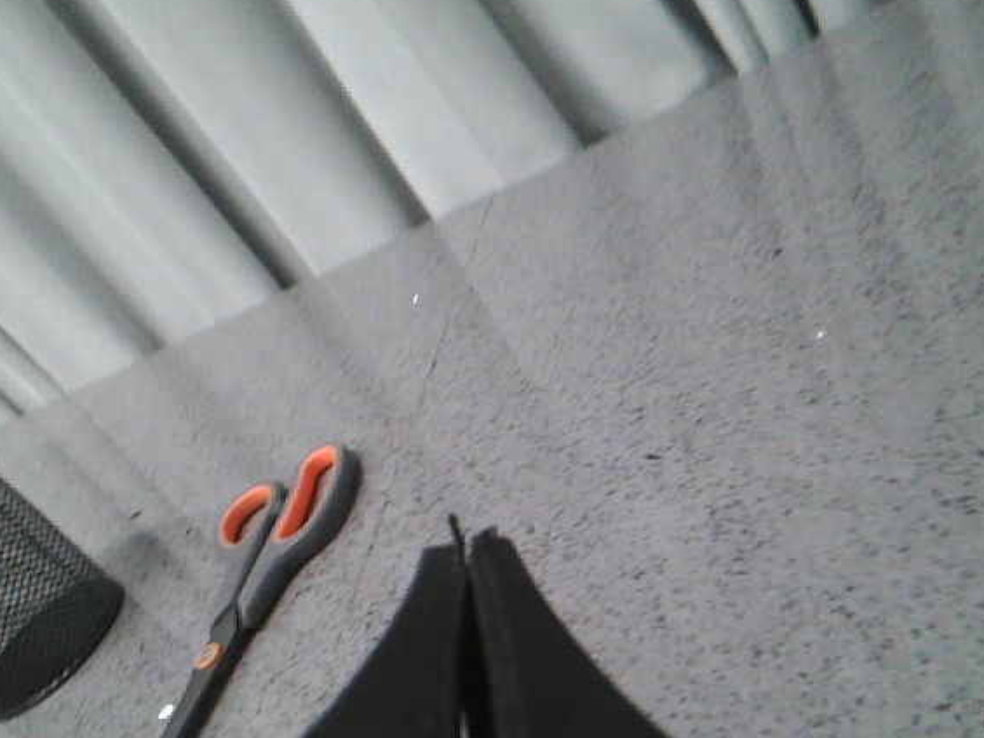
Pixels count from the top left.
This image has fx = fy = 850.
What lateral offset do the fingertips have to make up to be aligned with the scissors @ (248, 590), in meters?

With respect to the gripper tips, the lateral displacement of the scissors @ (248, 590) is 0.089 meters to the left.

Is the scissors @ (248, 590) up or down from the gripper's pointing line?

To aim directly at the scissors @ (248, 590), the end effector must shift, in its own frame, down.

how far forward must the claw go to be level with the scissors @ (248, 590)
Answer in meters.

The along-axis distance from the fingertips to the scissors @ (248, 590) works out to 0.200 meters.

